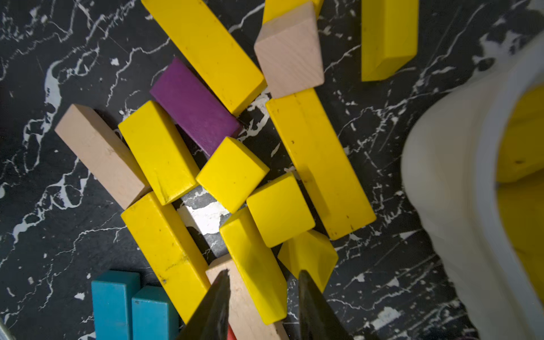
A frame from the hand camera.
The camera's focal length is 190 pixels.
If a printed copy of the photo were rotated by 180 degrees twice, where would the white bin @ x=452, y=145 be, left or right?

right

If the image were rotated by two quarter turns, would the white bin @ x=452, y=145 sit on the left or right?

left

